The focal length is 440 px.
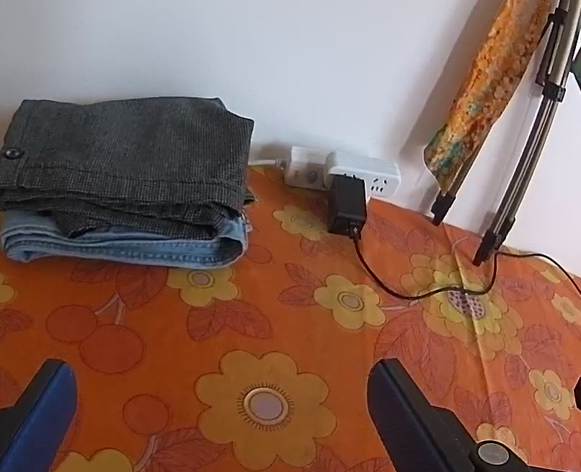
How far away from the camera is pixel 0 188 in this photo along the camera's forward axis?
1.016 feet

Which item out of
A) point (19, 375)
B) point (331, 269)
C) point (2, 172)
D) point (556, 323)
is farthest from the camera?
point (556, 323)

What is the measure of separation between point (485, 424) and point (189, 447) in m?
0.25

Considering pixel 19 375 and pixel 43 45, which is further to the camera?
pixel 43 45

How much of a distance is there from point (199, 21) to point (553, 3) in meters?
0.45

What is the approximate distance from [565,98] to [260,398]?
0.55 metres

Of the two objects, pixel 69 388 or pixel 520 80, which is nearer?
pixel 69 388

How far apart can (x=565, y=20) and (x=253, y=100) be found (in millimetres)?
416

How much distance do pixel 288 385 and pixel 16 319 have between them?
0.21 meters

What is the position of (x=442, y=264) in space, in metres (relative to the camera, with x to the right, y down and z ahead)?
(0.188, 0.033, 0.524)

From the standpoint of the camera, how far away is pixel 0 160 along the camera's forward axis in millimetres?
323

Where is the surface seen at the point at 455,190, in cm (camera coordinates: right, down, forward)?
(22.9, -6.2, 57.8)

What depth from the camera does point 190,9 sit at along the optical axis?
49.4cm

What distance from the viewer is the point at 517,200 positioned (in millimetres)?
565

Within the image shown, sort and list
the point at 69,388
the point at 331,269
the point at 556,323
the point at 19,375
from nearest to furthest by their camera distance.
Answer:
the point at 69,388 → the point at 19,375 → the point at 331,269 → the point at 556,323

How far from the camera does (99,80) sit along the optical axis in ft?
1.79

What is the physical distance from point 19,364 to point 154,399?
0.322 feet

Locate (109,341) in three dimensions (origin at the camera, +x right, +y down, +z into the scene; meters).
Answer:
(-0.129, 0.077, 0.293)

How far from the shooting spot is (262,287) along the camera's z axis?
0.40m

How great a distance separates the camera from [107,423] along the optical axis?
0.791ft

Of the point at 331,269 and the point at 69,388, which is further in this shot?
the point at 331,269

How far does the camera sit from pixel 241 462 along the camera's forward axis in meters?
0.25

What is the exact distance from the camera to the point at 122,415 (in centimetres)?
24.9
